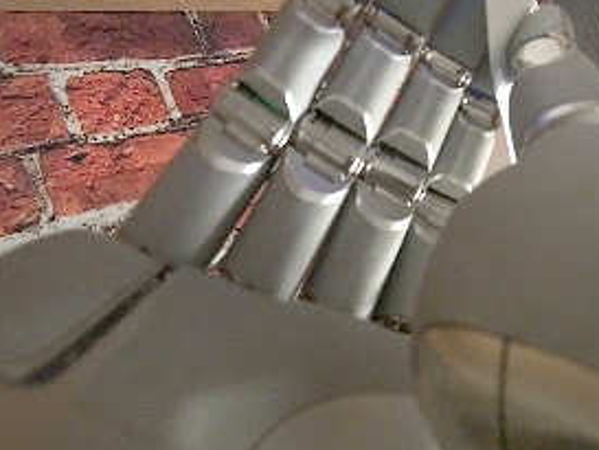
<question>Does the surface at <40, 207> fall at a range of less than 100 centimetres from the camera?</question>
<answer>yep</answer>
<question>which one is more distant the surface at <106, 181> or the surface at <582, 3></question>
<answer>the surface at <582, 3></answer>
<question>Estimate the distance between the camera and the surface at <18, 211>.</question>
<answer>approximately 45.1 centimetres</answer>
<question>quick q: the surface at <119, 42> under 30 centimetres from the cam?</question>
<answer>nope</answer>
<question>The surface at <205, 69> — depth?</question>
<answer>approximately 56.0 centimetres</answer>
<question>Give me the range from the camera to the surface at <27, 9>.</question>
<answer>approximately 48.8 centimetres</answer>
